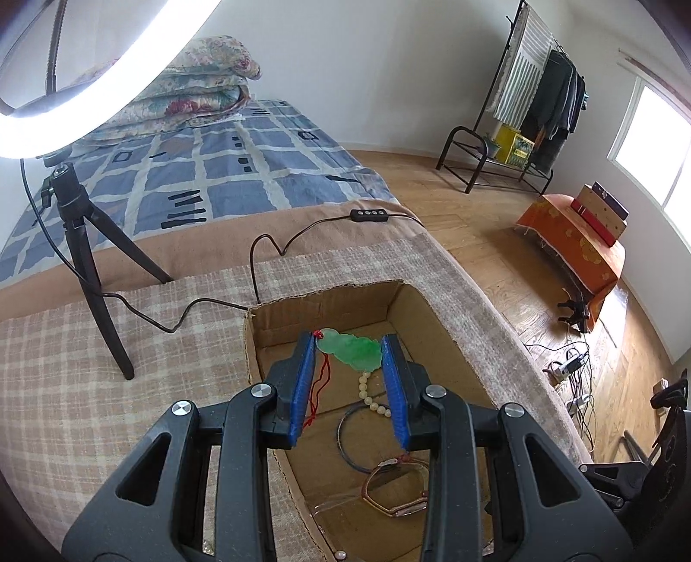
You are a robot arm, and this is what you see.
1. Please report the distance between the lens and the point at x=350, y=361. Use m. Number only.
0.112
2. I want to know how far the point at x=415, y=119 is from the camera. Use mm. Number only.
1581
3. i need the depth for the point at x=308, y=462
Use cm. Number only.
17.8
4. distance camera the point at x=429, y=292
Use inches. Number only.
13.9
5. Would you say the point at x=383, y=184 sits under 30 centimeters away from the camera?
nope
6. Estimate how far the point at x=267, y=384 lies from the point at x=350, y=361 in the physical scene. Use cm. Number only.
4.1
